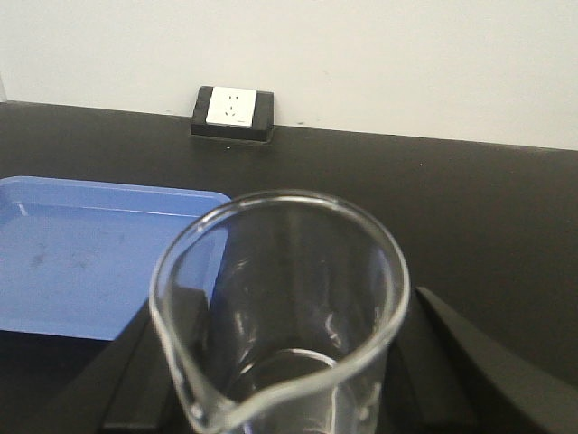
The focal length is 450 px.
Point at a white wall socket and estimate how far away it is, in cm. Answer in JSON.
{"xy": [231, 106], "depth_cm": 85.9}
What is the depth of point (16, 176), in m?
0.619
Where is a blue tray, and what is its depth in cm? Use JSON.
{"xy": [83, 243], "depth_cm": 55.1}
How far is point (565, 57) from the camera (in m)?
0.804
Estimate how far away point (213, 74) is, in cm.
88.3
